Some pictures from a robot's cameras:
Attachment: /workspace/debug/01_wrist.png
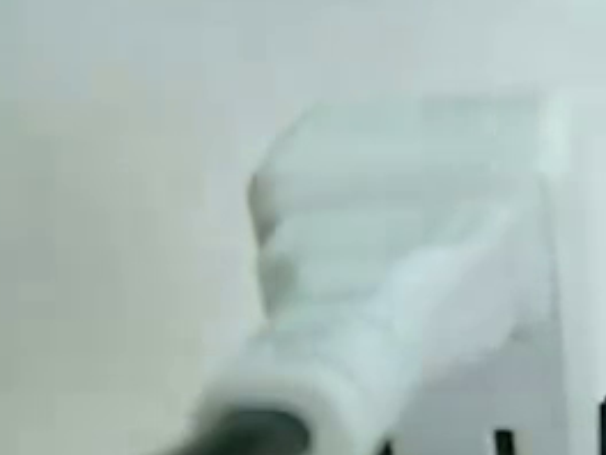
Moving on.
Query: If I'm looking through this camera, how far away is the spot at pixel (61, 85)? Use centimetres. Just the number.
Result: 33.2
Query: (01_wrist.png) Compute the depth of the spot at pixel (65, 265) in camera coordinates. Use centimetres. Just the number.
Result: 30.7
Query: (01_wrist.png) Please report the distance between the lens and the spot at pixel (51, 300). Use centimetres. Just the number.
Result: 30.3
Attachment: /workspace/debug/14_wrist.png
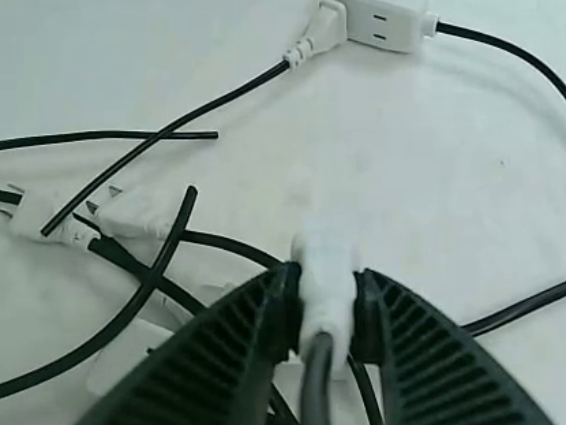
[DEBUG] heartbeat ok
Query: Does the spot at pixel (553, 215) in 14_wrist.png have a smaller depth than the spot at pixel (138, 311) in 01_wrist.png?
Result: yes
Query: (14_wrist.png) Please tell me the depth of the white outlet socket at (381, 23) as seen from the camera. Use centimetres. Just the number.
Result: 27.8
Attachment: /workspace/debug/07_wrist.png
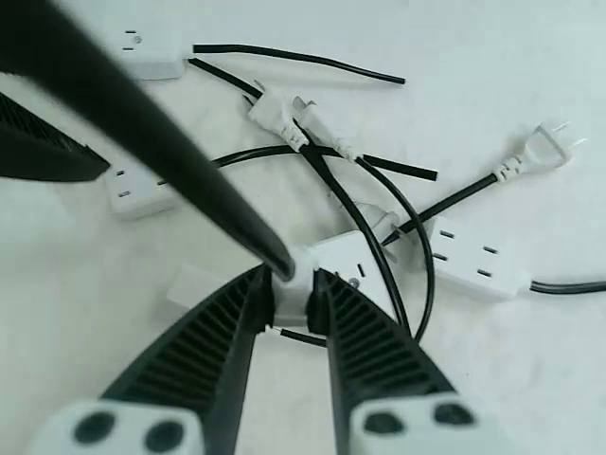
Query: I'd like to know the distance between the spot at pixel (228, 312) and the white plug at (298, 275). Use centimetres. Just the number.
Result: 2.4
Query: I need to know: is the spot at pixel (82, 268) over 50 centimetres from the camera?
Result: no
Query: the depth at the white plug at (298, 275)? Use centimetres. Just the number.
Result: 12.5
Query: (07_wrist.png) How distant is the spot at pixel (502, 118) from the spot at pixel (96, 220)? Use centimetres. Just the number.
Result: 23.9
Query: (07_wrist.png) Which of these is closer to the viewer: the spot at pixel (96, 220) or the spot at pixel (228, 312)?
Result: spot at pixel (228, 312)
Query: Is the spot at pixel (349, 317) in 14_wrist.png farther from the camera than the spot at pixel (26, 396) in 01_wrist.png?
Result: no
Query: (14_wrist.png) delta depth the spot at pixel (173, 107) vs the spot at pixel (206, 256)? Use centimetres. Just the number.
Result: 4.3
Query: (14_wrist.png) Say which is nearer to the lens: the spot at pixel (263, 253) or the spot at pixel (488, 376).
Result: spot at pixel (488, 376)
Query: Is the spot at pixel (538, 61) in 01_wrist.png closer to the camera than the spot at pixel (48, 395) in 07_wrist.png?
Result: no
